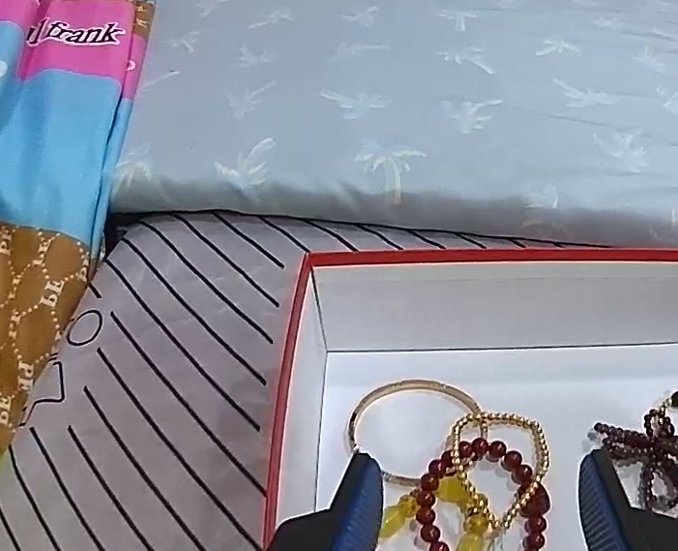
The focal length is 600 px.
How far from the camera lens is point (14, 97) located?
391 millimetres

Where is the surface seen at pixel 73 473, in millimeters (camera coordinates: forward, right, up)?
(254, -131, -89)

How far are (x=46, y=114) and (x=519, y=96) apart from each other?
34.4 cm

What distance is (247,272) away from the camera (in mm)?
340

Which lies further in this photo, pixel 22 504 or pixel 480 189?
pixel 480 189

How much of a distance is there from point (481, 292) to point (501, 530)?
10.5 centimetres

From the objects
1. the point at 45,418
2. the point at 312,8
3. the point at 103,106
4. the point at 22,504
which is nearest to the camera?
the point at 22,504

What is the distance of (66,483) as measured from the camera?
0.822ft

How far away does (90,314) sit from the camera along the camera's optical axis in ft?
1.090

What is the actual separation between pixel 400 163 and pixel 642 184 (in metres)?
0.147

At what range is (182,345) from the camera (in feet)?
1.006

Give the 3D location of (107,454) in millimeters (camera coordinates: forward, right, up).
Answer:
(261, -114, -81)

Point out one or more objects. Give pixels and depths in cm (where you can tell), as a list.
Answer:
- gold bangle [412,395]
- dark red bead bracelet [480,515]
- light blue pillow [574,89]: 41.3 cm

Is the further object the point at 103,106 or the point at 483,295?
the point at 103,106

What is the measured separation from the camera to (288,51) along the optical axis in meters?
0.478

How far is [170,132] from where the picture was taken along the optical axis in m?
0.398

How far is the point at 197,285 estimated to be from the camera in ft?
1.109

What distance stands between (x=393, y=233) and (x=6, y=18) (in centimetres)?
36.1
